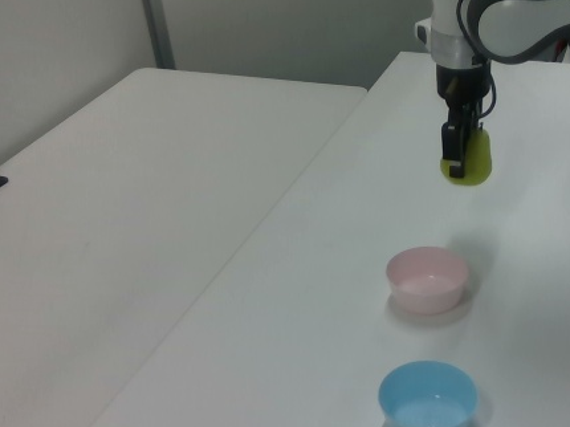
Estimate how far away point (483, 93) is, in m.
1.10
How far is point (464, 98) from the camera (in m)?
1.10
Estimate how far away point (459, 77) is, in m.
1.09
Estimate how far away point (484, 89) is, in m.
1.10
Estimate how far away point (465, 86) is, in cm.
108.4
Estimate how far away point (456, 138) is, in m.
1.10
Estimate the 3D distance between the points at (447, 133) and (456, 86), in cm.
6.3
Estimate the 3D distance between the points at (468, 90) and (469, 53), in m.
0.06
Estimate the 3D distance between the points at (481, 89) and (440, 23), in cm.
11.1
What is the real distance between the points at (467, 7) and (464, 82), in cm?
10.7
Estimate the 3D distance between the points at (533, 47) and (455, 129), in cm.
19.9
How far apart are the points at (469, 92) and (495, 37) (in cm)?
17.3
